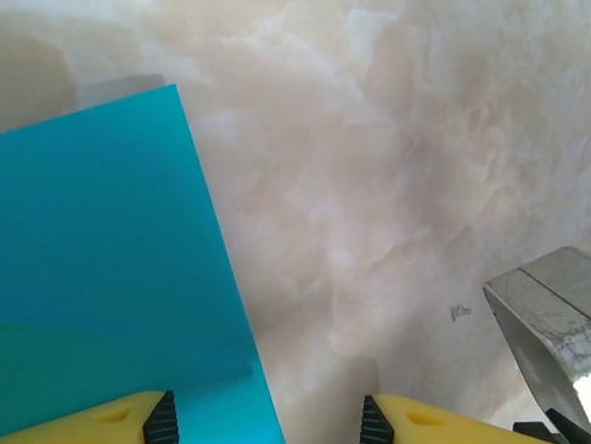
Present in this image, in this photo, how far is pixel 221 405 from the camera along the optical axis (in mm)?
102

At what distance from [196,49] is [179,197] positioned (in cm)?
2.9

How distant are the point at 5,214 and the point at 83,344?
0.026 metres

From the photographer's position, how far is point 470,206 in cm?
17.3

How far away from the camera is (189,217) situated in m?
0.092

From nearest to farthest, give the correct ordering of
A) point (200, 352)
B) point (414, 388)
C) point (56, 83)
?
point (56, 83) < point (200, 352) < point (414, 388)

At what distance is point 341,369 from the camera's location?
0.132m

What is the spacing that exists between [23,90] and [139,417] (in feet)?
0.179

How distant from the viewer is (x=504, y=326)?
122mm

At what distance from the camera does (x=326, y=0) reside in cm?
11.4

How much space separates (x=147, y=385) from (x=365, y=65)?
0.306 ft

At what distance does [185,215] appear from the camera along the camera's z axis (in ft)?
0.300

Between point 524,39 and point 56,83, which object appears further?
point 524,39

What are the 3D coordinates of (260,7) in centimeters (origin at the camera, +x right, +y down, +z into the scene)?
(-0.7, -4.5, 10.1)

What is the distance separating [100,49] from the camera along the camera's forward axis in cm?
7.9

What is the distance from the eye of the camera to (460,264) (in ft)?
0.568

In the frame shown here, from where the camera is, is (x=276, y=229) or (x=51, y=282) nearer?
(x=51, y=282)

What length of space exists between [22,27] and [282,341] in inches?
3.25

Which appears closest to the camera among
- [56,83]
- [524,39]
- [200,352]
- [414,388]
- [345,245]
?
[56,83]

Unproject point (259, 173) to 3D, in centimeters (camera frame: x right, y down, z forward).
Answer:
(-0.8, -1.1, 10.5)

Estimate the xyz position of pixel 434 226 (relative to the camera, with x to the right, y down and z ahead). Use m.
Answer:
(0.045, 0.002, 0.158)
